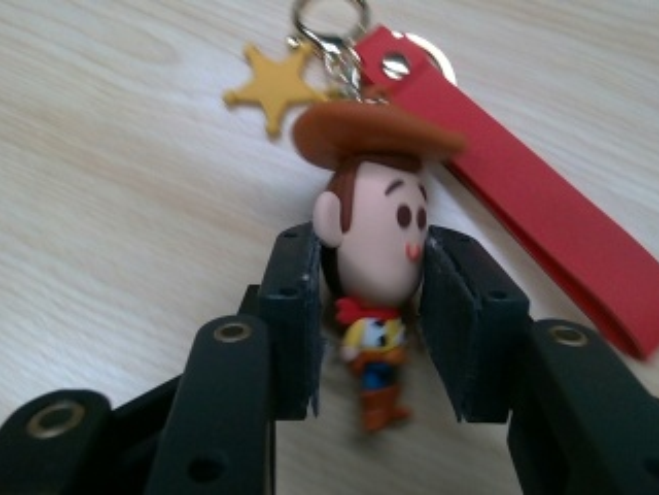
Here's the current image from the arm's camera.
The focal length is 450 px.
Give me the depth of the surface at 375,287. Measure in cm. 8.6 cm
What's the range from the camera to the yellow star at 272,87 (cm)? 12.9 cm
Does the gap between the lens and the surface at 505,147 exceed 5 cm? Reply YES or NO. YES
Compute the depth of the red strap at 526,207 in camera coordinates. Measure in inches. 4.5 in
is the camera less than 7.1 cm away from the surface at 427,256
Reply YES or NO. NO
